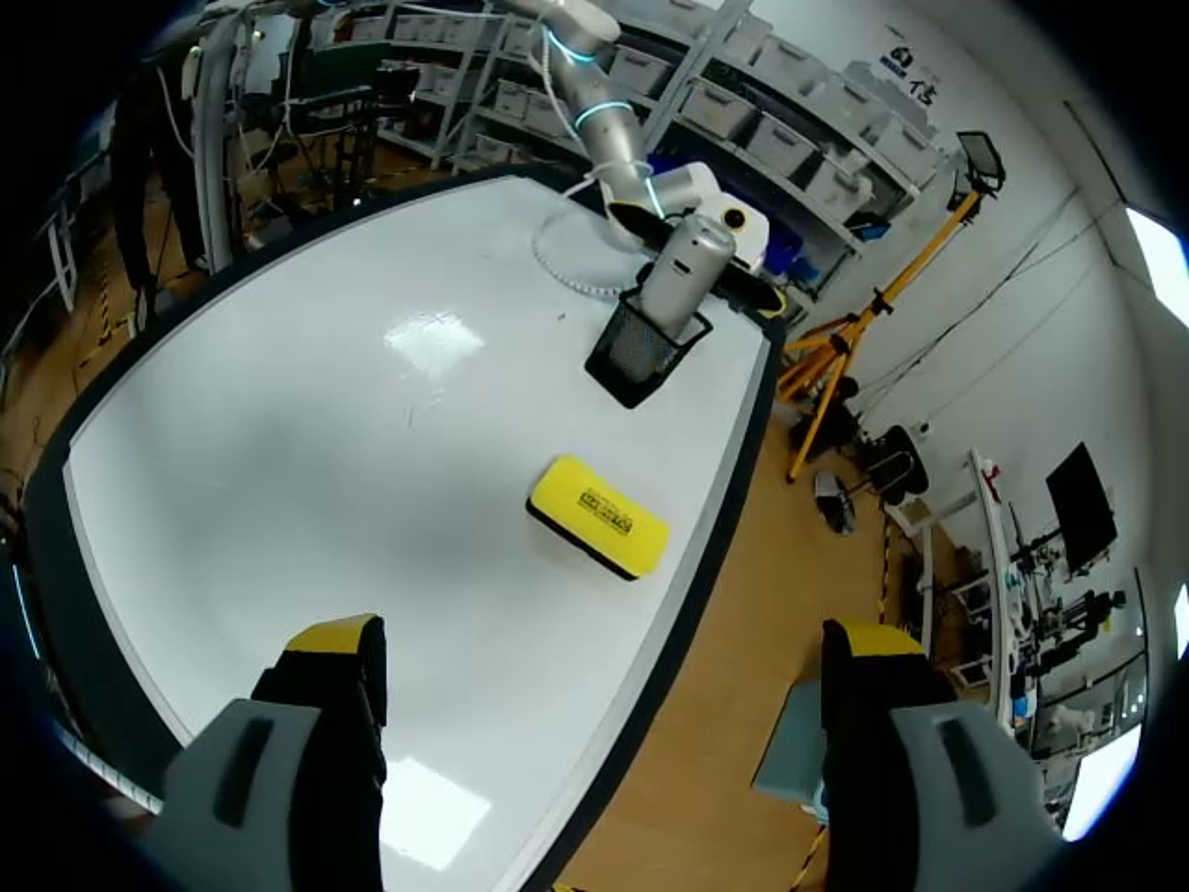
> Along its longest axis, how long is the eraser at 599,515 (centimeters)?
11.1cm
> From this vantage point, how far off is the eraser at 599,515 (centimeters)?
29.4cm
